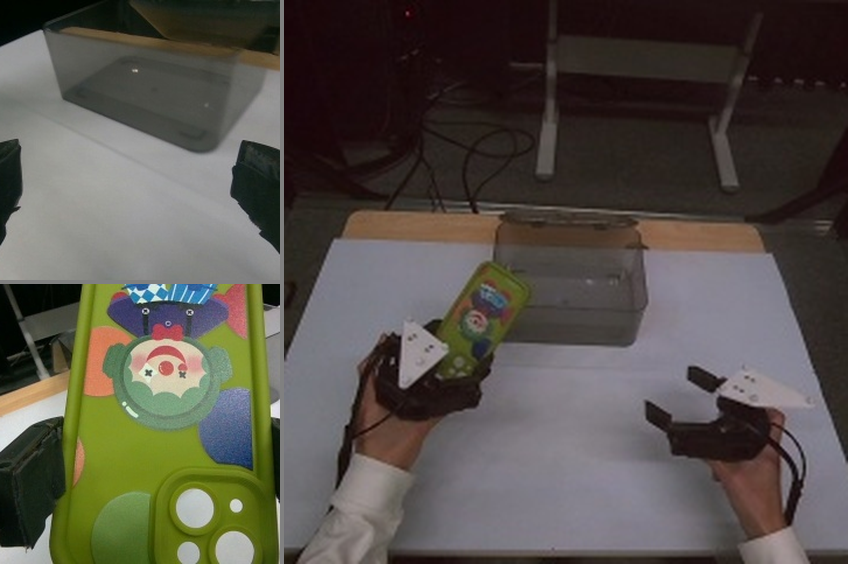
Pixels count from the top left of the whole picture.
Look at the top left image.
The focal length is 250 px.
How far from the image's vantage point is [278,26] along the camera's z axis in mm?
276

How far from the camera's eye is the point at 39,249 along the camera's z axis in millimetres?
186

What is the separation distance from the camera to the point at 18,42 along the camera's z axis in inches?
21.84

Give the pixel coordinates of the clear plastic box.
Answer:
(157, 88)

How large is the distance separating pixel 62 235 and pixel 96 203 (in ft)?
0.125

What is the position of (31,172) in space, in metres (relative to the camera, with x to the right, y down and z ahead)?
(-0.110, 0.033, 0.246)

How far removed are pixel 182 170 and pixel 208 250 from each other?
0.247 feet

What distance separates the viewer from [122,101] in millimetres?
276

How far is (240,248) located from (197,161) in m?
0.086

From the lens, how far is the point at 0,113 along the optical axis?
331 mm

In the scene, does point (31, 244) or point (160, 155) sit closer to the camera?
point (31, 244)

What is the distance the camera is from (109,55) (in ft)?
0.816

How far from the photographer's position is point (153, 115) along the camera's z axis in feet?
0.860

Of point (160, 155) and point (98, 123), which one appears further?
point (98, 123)

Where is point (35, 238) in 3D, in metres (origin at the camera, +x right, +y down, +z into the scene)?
(-0.083, 0.079, 0.192)

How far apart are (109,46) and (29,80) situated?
0.741ft

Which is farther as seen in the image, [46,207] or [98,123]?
[98,123]

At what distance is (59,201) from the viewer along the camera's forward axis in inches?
8.62
